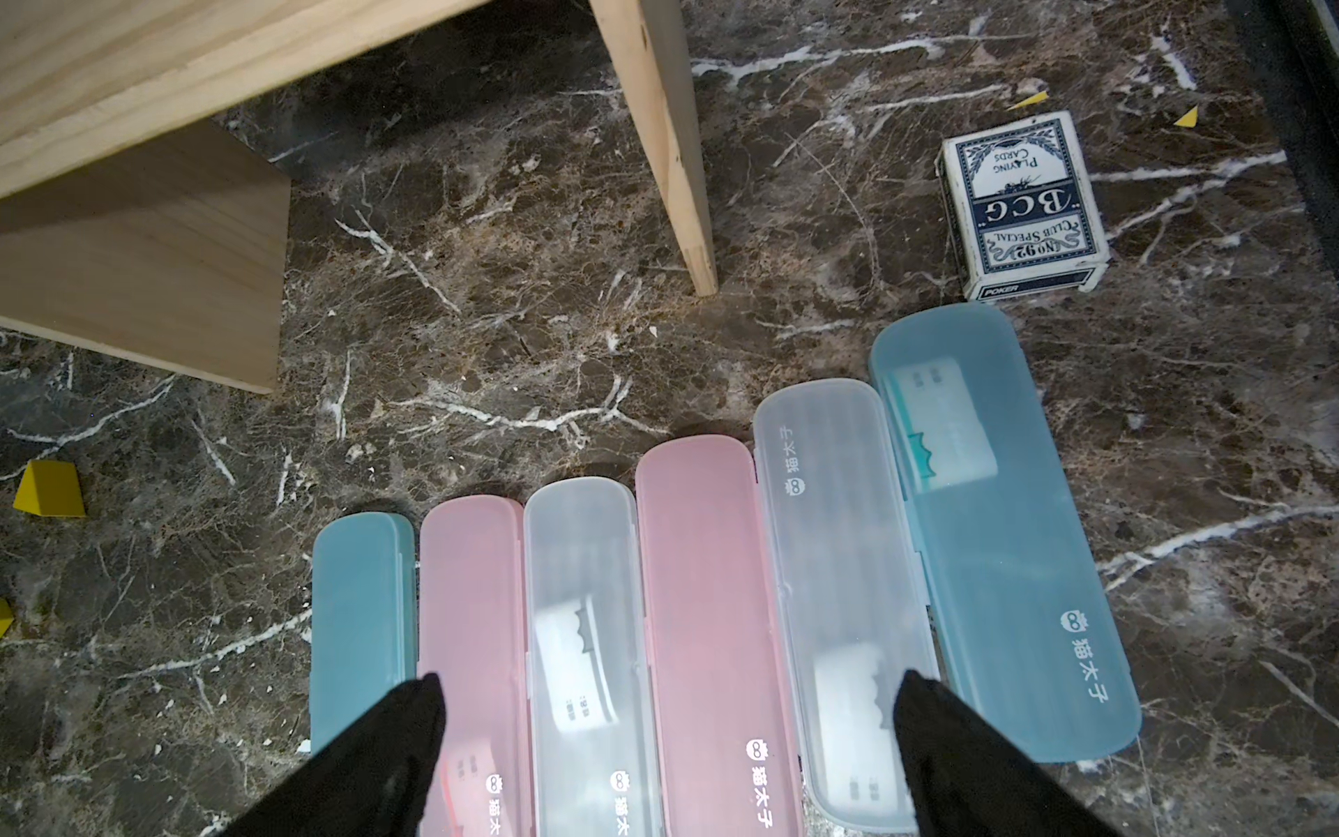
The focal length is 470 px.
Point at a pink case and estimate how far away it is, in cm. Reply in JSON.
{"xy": [713, 637], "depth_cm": 27.0}
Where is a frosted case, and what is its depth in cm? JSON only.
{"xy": [848, 565], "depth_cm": 26.0}
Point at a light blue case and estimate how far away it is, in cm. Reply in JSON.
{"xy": [1029, 640], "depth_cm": 23.1}
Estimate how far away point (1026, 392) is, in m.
0.252
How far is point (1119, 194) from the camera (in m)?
0.272
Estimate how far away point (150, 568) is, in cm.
40.4
